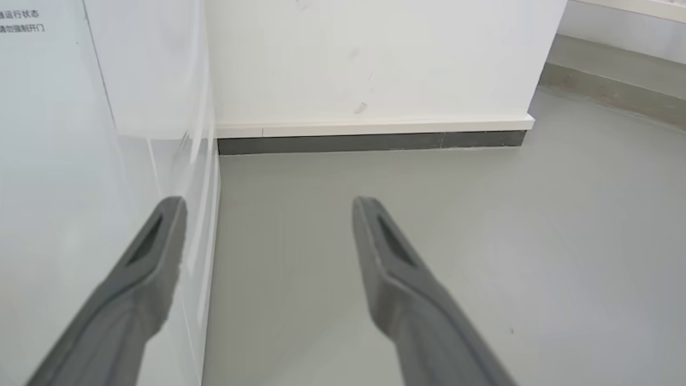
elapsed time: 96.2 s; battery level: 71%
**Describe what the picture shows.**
Two grey gripper fingers point towards a bare grey floor, with a glossy white panel on the left and a white wall or partition with a dark strip along its base ahead.

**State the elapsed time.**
96.2 s

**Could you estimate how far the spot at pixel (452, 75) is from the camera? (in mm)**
912 mm

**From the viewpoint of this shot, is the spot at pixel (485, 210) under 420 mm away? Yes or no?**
no

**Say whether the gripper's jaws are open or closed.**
Open

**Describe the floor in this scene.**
The floor is smooth, plain and grey.

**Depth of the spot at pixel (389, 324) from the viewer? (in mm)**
92 mm

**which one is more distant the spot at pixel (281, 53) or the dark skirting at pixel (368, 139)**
the dark skirting at pixel (368, 139)

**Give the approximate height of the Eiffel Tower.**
About 330 metres

